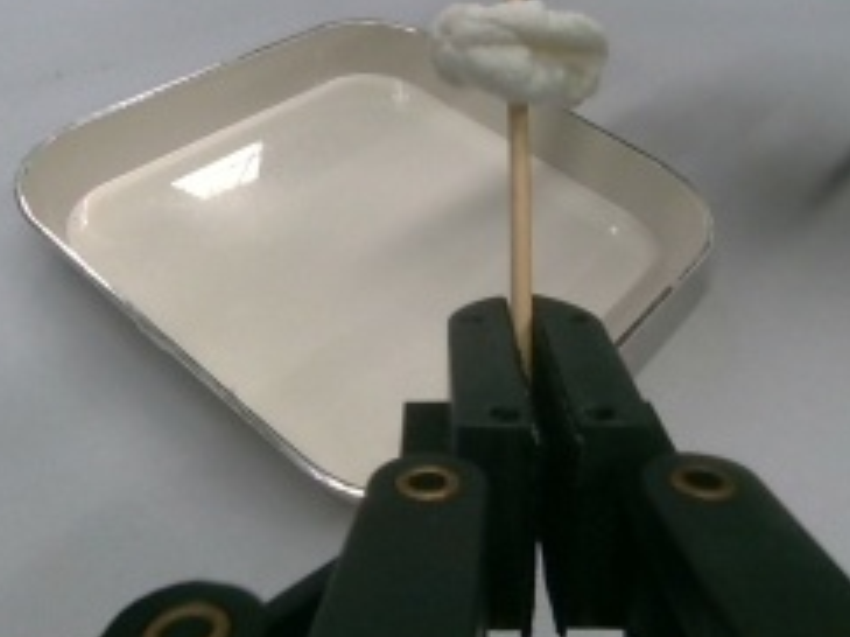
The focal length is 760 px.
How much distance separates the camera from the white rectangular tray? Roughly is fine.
Estimated at 22 cm.
